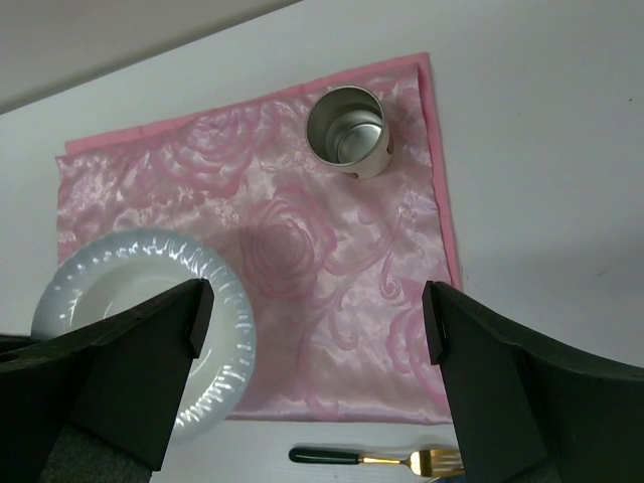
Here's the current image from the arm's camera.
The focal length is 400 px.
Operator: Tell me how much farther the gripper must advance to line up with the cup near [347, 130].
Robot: 29.3 cm.
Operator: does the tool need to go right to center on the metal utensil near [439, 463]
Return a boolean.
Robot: True
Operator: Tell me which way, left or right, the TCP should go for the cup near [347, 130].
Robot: Right.
